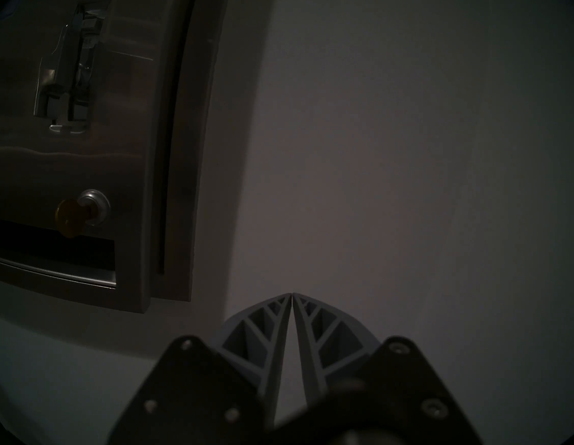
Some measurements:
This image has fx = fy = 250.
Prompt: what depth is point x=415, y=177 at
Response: 22.2 cm

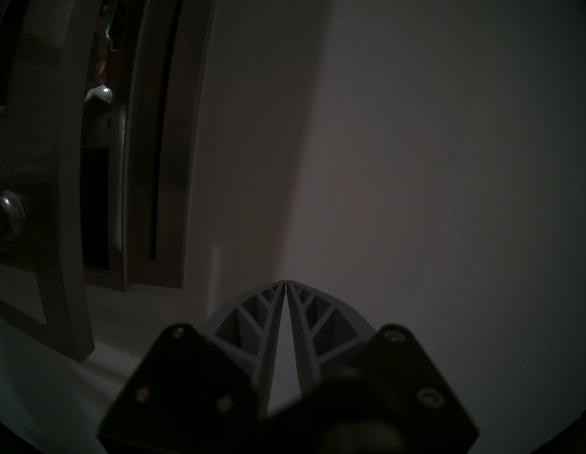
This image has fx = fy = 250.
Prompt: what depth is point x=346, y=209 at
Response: 22.8 cm

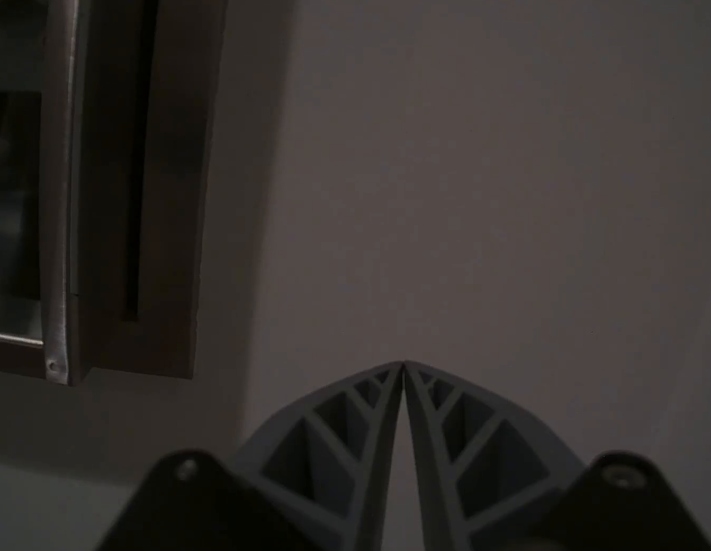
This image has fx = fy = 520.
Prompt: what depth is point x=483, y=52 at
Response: 19.9 cm

